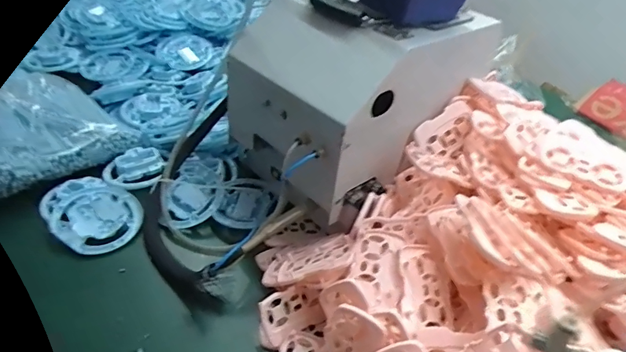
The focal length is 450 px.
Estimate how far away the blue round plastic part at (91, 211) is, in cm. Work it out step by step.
Edges: (39, 215), (143, 215)
True size ~ 13.9 cm
Size in pixels = 143 - 39 = 104 px
Depth = focal length * true size / size in pixels = 450 * 13.9 / 104 = 60.1 cm
